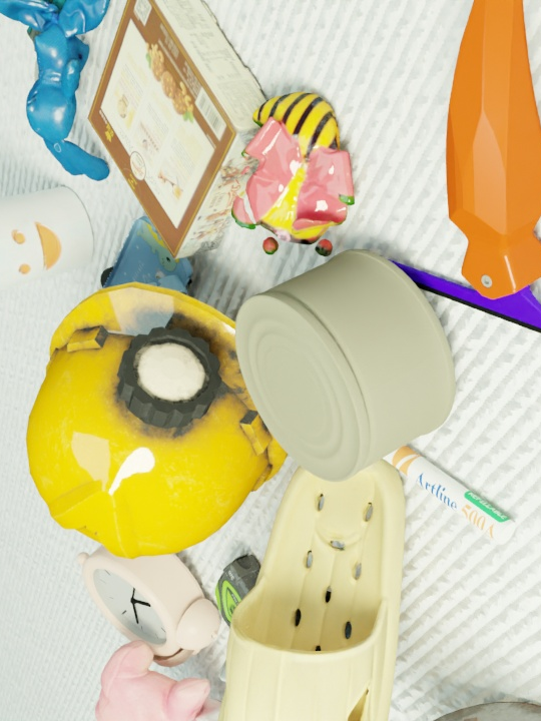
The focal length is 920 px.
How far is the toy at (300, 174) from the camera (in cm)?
57.7
